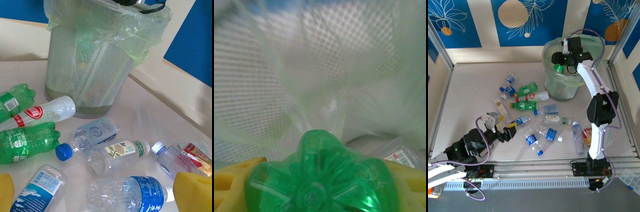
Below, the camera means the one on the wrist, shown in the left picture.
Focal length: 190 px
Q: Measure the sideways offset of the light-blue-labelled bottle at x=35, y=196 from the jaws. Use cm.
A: Left 7.8 cm
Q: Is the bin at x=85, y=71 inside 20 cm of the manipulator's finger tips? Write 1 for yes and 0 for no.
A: 0
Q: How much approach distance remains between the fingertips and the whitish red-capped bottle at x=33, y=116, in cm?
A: About 27.3 cm
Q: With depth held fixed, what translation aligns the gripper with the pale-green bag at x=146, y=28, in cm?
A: Right 10.5 cm; up 6.5 cm
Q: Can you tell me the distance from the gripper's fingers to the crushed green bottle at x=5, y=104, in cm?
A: About 33.8 cm
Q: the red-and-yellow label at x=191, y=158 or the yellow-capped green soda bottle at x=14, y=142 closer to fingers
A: The yellow-capped green soda bottle
